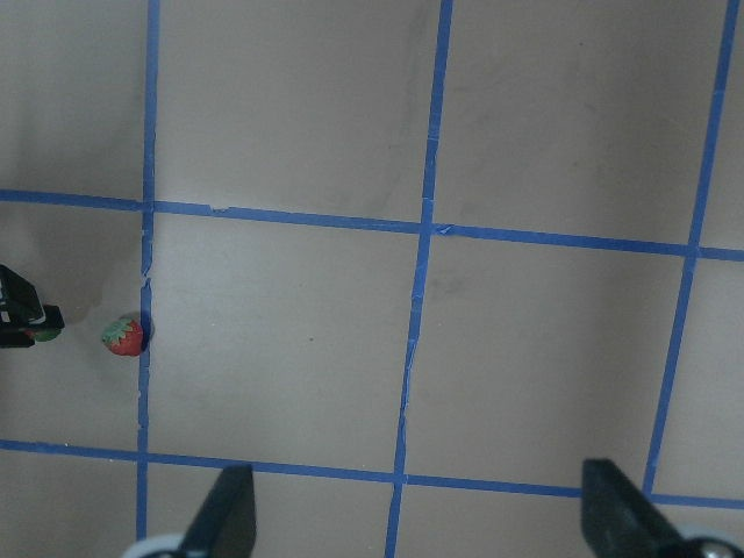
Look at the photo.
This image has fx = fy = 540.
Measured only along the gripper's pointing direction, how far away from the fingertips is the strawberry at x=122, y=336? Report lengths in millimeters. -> 300mm
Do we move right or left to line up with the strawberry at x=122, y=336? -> left
